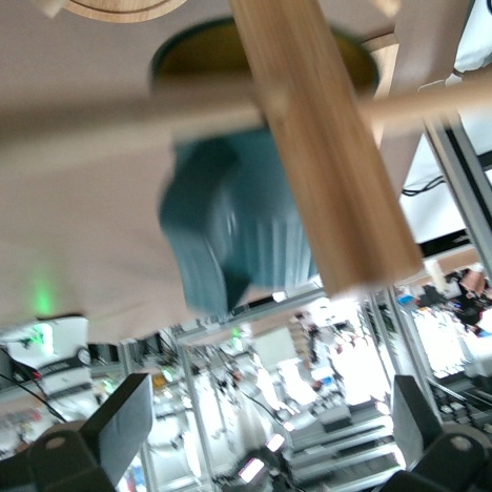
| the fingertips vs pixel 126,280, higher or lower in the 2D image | lower |
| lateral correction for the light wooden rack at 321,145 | right: 0.7 inches |
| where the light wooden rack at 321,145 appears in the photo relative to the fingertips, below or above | above |
